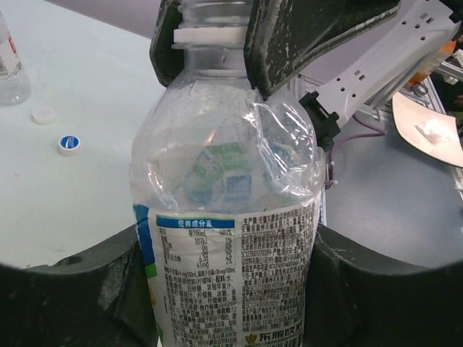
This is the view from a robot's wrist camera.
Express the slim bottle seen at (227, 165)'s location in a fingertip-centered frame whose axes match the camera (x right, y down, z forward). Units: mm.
(0, -20, -68)

